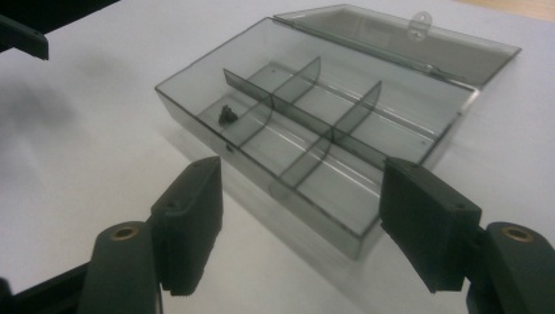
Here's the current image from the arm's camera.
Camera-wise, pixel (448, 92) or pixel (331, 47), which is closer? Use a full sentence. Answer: In the depth comparison of pixel (448, 92) and pixel (331, 47), the closer one is pixel (448, 92).
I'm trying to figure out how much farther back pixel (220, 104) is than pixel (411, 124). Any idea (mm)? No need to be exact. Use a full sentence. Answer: How much farther pixel (220, 104) is than pixel (411, 124) from the camera: 47 millimeters.
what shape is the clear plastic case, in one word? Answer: rectangular
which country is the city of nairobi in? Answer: kenya
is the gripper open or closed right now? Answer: it's open
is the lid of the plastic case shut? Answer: no, it's open
